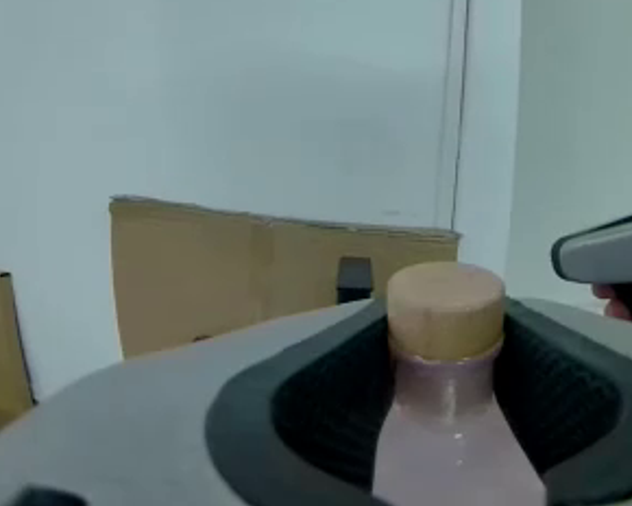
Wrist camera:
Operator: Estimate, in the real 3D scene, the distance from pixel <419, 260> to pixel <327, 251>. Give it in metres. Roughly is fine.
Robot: They're about 0.14 m apart.
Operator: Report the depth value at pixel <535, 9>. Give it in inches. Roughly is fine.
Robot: Estimated at 20 in.
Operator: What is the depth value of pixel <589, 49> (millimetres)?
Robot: Maybe 510 mm.
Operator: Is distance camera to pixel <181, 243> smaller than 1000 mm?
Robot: Yes.
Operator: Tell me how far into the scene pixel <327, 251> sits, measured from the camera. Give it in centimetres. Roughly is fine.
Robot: 54 cm from the camera.
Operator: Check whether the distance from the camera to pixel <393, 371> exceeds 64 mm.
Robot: Yes.
